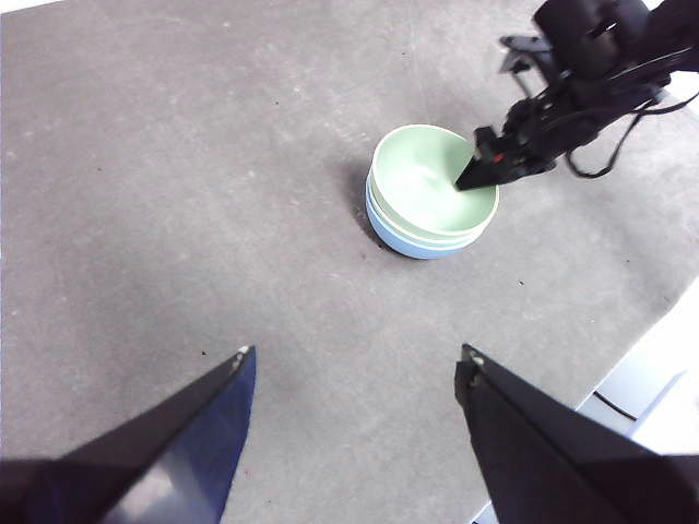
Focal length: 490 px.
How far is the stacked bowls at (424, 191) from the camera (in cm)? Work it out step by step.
Actual size ≈ 15.2 cm
Endpoints: (388, 134), (460, 248)
Size in the image = sqrt((460 - 388)^2 + (248 - 134)^2) = 135 px
Depth = focal length * actual size / size in the image = 490 * 15.2 / 135 = 55.2 cm
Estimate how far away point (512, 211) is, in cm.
63.0
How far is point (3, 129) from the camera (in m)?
0.539
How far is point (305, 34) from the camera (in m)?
0.738
